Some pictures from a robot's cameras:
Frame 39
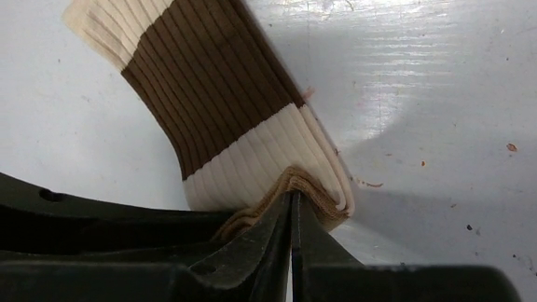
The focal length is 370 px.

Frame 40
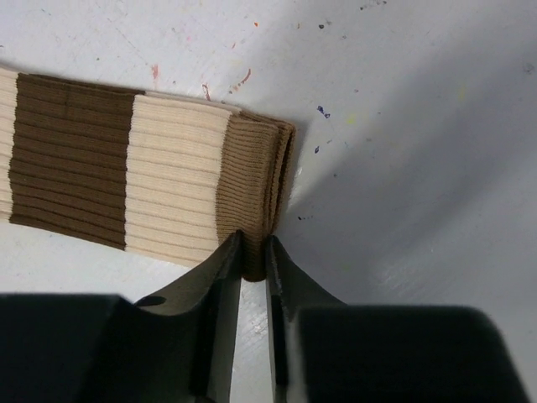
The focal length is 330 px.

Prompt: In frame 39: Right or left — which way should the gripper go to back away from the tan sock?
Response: Right

